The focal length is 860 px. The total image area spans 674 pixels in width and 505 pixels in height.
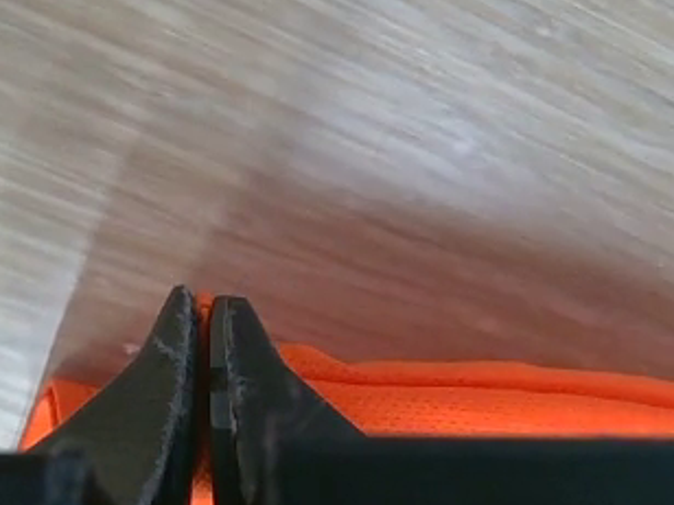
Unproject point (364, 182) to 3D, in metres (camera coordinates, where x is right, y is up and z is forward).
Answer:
(0.006, 0.017, 0.212)

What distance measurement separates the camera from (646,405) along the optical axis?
241 millimetres

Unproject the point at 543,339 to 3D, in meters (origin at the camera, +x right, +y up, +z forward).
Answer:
(0.055, -0.023, 0.241)

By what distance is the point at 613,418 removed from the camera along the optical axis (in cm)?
23.1

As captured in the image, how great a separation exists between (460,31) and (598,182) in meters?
0.06

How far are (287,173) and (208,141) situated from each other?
0.82 inches

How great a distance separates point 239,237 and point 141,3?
0.06 metres

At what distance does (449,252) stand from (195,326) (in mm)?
111

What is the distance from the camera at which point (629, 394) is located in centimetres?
24.3

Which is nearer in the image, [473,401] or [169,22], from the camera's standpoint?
[169,22]

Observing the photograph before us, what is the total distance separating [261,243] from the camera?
0.21m

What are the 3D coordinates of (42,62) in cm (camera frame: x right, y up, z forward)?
(-6.5, 4.2, 18.3)

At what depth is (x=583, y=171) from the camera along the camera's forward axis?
225mm

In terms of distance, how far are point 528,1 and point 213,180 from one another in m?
0.09

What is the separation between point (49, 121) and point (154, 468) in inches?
5.22

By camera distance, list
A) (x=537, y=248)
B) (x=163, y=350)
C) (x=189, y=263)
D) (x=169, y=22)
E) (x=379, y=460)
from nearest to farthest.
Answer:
(x=379, y=460) → (x=163, y=350) → (x=169, y=22) → (x=189, y=263) → (x=537, y=248)

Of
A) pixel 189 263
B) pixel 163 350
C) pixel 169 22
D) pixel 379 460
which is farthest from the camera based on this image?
pixel 189 263

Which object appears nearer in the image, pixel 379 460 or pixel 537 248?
pixel 379 460

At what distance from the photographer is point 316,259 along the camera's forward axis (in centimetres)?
21.6

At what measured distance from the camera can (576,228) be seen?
0.23 metres

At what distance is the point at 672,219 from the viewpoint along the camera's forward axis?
0.776 feet

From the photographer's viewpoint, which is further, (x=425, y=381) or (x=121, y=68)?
(x=425, y=381)

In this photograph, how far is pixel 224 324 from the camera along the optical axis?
0.414ft
